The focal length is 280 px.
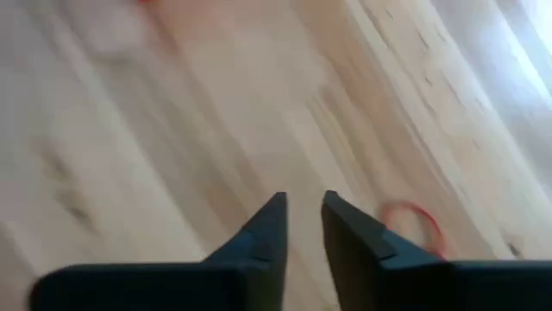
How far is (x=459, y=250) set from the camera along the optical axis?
194mm

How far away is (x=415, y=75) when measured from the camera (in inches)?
7.69

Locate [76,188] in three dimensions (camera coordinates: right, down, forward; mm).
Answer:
(-126, 20, 170)

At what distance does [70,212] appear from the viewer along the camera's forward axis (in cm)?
16.9

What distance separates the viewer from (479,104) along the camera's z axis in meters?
0.20

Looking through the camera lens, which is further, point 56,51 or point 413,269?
point 56,51

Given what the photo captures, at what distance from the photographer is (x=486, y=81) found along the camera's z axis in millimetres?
200

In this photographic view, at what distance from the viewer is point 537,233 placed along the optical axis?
7.87 inches

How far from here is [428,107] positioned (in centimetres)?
19.5

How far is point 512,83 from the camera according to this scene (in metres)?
0.20

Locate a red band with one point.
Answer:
(414, 219)

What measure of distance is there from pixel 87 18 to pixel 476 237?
29.7 centimetres

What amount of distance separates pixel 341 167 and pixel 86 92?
6.64 inches

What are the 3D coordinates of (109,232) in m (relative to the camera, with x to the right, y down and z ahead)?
(-0.105, 0.047, 0.171)

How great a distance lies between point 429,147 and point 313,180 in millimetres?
85

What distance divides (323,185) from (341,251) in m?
0.11

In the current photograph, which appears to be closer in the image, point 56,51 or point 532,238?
point 56,51

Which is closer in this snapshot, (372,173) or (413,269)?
(413,269)
